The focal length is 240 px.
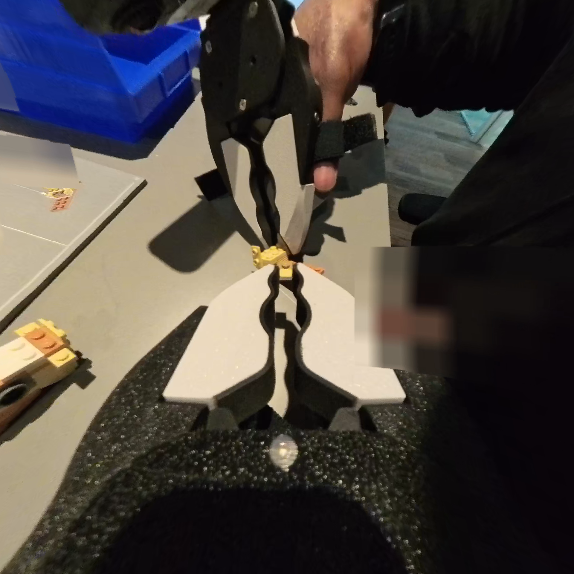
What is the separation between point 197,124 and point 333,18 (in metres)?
0.204

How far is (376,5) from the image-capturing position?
0.164m

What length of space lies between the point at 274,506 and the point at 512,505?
0.206 meters

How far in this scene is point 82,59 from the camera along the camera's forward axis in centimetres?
19.4

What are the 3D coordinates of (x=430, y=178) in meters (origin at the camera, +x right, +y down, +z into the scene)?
(1.104, -0.831, 1.847)

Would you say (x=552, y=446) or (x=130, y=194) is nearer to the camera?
(x=552, y=446)

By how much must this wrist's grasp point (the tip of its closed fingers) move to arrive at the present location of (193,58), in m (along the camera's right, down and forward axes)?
(-0.118, -0.281, 0.164)

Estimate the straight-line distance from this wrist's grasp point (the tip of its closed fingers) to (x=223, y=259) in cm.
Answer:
8.0

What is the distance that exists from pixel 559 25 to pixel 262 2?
227 millimetres

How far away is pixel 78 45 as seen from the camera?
0.611ft

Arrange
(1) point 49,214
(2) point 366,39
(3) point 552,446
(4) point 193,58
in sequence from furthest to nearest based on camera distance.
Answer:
1. (4) point 193,58
2. (1) point 49,214
3. (2) point 366,39
4. (3) point 552,446

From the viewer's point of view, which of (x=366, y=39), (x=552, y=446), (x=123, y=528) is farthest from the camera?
(x=366, y=39)

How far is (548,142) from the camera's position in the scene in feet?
0.508

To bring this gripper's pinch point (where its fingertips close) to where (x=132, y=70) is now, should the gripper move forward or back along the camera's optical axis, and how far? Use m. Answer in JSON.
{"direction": "forward", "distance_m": 0.191}

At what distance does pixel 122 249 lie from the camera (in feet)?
0.622

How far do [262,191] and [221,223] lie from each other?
5.2cm

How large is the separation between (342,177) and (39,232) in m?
0.293

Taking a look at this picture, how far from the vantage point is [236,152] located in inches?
7.07

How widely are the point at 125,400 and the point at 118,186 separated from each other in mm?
225

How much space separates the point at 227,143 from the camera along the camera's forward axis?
0.182 metres

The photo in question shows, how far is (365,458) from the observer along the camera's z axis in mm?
48

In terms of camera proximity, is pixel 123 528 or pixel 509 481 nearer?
pixel 123 528

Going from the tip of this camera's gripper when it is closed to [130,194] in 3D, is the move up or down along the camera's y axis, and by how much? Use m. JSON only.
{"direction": "up", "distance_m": 0.072}

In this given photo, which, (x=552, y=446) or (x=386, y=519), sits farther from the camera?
(x=552, y=446)

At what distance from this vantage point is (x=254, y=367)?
0.071 m

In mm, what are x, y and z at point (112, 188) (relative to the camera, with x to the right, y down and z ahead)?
(-155, -88, 215)

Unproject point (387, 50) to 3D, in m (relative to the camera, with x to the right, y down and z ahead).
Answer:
(0.076, -0.180, 0.183)
